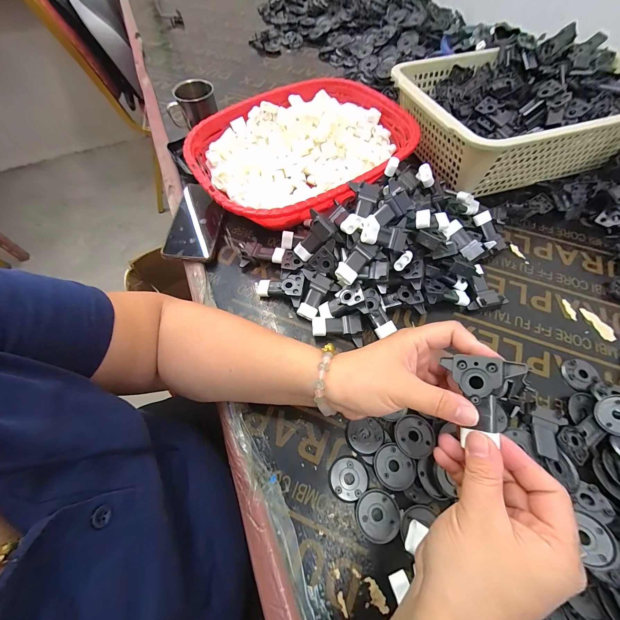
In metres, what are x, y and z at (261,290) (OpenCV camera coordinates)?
(-0.069, -0.028, 0.400)

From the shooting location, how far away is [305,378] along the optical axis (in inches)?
9.78

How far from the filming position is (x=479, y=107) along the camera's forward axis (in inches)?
20.08

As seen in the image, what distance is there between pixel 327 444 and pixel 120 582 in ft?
0.66

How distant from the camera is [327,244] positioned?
379 mm

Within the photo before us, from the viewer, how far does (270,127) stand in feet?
1.61

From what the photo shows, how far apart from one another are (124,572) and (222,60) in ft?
3.18

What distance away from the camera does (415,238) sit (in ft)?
1.21

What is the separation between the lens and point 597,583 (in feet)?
0.79

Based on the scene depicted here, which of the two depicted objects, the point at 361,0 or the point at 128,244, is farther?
the point at 128,244

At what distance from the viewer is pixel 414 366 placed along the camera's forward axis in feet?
0.77

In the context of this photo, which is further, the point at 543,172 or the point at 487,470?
the point at 543,172

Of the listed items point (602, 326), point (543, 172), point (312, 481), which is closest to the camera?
point (312, 481)

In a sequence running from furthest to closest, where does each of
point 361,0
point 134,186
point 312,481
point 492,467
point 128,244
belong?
point 134,186, point 128,244, point 361,0, point 312,481, point 492,467

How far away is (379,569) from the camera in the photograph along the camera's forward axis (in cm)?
26.3

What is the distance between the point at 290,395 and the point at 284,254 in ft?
0.71

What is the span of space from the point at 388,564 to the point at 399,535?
0.03 meters

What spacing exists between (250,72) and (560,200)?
748 millimetres

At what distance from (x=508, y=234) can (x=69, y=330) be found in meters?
0.58

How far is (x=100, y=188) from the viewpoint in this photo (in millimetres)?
1584

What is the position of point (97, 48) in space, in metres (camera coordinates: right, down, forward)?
(-0.753, -0.930, 0.985)

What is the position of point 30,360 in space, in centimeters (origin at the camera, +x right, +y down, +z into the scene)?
(-20.2, 3.6, 20.0)

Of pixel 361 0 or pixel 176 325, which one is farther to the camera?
pixel 361 0
